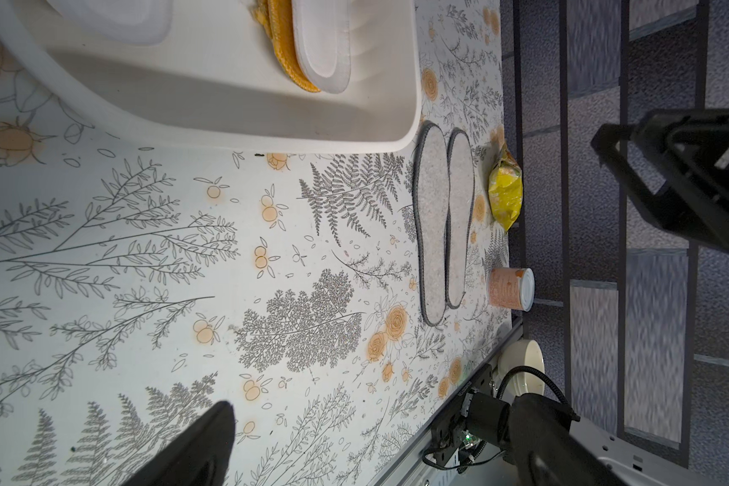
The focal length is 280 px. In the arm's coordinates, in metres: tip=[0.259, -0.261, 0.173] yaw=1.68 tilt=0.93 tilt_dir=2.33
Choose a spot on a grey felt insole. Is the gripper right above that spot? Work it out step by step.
Grey felt insole: at (430, 192)
Spot straight below the gripper: (209, 333)
Error right in the picture ≈ 0.269 m
Error up in the picture ≈ 0.136 m
Picture right, in the arm's axes = (cos(yaw), sin(yaw)) = (cos(1.68), sin(1.68)) = (-0.109, 0.994)
Picture up, in the arm's axes = (-sin(yaw), cos(yaw)) = (-0.994, -0.109)
Move = error right × picture right + error up × picture up = 0.269 × (-0.109, 0.994) + 0.136 × (-0.994, -0.109) = (-0.165, 0.253) m
New position = tip + move = (0.259, -0.261) + (-0.165, 0.253) = (0.094, -0.008) m
Length of the move = √((-0.165)² + 0.253²) = 0.302 m
Lined up (within 0.02 m)? 0.302 ≥ 0.02, so no
